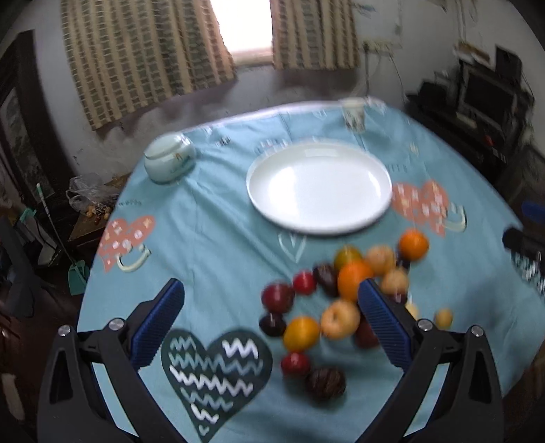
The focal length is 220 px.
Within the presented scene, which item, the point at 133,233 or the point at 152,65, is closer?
the point at 133,233

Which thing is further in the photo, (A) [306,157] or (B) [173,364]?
(A) [306,157]

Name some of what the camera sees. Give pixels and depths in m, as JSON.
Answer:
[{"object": "empty white plate", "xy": [319, 191], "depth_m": 0.373}, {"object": "red plum", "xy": [278, 297], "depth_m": 0.231}, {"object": "yellow pear-like fruit", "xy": [340, 319], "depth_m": 0.204}, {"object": "pale green lidded jar", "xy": [170, 163], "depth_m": 0.432}, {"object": "paper cup", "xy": [354, 115], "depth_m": 0.484}]

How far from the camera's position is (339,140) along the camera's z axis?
1.623 ft

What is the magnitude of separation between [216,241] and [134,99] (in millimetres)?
1069

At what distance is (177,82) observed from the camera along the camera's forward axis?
30.14 inches

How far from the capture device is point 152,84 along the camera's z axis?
756 millimetres

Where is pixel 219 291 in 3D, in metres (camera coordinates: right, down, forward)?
(-0.070, 0.094, 0.272)

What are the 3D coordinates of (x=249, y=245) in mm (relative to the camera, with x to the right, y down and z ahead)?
(-35, 35, 318)

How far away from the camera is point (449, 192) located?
0.33m

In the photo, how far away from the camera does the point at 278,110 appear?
0.66m

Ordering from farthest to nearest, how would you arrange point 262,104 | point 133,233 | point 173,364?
point 262,104 → point 133,233 → point 173,364

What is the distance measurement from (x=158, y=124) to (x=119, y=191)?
43.8 cm

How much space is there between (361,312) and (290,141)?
439 millimetres

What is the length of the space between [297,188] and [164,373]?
364 millimetres

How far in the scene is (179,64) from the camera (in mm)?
691

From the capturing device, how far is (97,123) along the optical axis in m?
0.82

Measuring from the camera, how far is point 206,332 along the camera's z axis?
23.2 cm
